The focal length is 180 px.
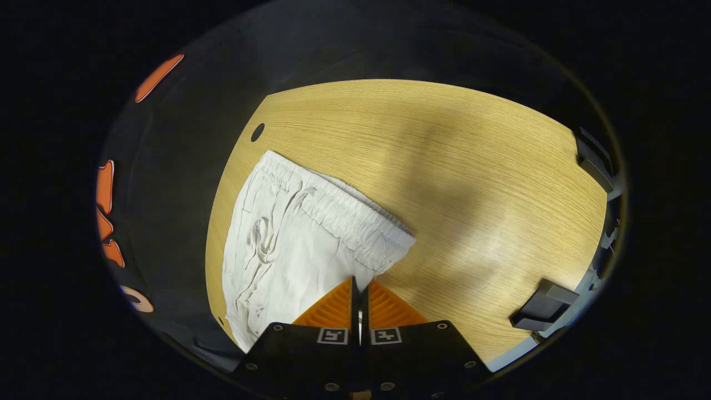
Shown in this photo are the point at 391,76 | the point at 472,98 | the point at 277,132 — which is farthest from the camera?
the point at 391,76

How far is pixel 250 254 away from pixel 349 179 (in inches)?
8.14

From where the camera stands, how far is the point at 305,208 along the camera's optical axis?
203 mm

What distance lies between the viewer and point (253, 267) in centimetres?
23.9

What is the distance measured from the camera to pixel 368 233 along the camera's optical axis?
160 mm

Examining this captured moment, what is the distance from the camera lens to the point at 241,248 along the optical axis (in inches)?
10.50

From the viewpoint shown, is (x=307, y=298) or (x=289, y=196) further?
(x=289, y=196)

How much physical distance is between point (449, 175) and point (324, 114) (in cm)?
21.6

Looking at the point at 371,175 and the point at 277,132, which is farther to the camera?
the point at 277,132

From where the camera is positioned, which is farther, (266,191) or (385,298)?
(266,191)

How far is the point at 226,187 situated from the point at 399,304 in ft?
1.610

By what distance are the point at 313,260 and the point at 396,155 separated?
15.4cm

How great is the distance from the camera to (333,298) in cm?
10.8

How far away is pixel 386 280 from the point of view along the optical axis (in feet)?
0.498

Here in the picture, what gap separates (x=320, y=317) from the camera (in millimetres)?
83

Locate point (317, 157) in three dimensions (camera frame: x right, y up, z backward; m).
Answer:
(-0.053, 0.072, -0.228)

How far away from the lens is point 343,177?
0.655ft

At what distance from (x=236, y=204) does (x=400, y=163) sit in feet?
1.023

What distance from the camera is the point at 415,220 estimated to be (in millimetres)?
152

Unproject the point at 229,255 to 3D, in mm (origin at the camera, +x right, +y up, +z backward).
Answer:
(-273, -125, -295)

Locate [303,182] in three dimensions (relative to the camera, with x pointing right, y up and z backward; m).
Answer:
(-0.067, 0.031, -0.216)

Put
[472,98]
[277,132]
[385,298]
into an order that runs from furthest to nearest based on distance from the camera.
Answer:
[277,132], [472,98], [385,298]

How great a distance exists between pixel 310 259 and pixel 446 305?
5.88 inches
